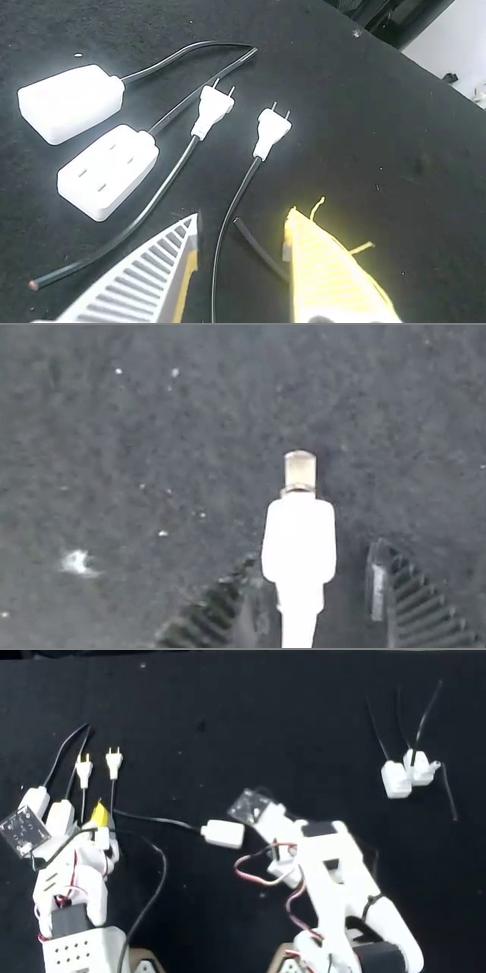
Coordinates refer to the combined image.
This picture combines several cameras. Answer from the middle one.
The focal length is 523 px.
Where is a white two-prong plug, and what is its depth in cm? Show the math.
Position in the image: (299, 543)
Edges: (261, 558), (336, 558)
Size in pixels = 336 - 261 = 75 px
Actual size ≈ 1.6 cm
Distance = focal length × actual size / size in pixels = 523 × 1.6 / 75 = 11.2 cm
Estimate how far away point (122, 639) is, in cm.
12.9
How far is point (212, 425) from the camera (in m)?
0.111
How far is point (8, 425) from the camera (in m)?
0.108
